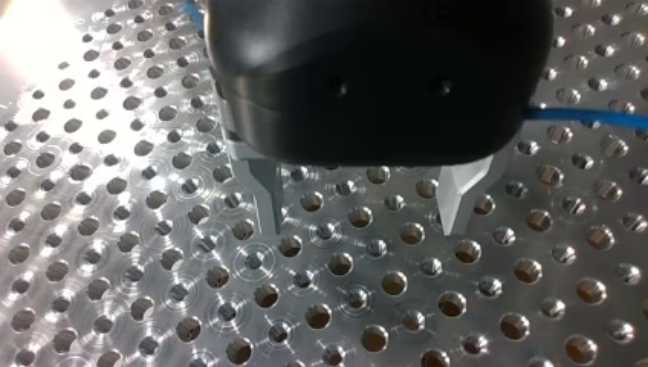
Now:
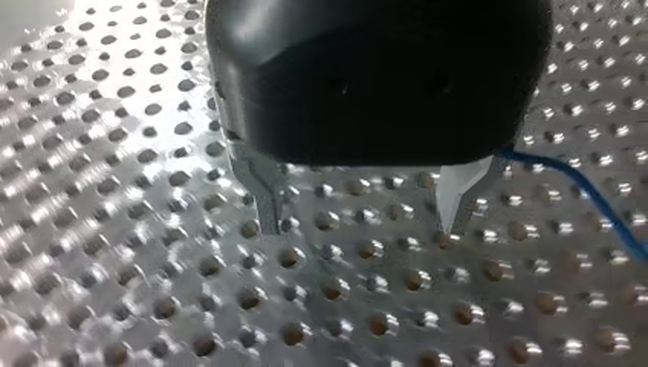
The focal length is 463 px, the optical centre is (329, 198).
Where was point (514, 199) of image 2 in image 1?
[587, 159]
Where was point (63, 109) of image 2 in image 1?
[84, 187]
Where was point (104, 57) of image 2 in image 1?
[103, 116]
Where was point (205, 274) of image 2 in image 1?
[313, 325]
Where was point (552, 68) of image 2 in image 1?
[571, 10]
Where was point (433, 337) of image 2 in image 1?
[564, 324]
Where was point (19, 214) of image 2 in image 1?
[88, 317]
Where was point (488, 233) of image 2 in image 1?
[575, 201]
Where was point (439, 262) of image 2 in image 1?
[540, 245]
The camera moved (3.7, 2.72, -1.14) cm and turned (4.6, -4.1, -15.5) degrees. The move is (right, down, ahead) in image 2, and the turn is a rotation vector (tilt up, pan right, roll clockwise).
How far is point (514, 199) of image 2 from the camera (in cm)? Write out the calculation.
Match in image 1: (587, 159)
Lens distortion: small
Without the rotation = (587, 159) rotated by (-4.6, 4.1, 15.5) degrees = (629, 273)
Parallax in x = 629 - 514 = 115 px
Pixels from centre = 629 - 329 = 300 px
Depth = (focal length × move right - pixels from centre × move ahead) / parallax = (463 × 3.7 - 300 × (-1.14)) / 115 = (1713.1 - (-342)) / 115 = 2055.1 / 115 = 17.9 cm
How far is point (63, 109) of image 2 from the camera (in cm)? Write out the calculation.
Match in image 1: (84, 187)
Lens distortion: small
Without the rotation = (84, 187) rotated by (-4.6, 4.1, 15.5) degrees = (132, 165)
Parallax in x = 132 - 63 = 69 px
Pixels from centre = 132 - 329 = -197 px
Depth = (focal length × move right - pixels from centre × move ahead) / parallax = (463 × 3.7 - (-197) × (-1.14)) / 69 = (1713.1 - 224.58) / 69 = 1488.52 / 69 = 21.6 cm
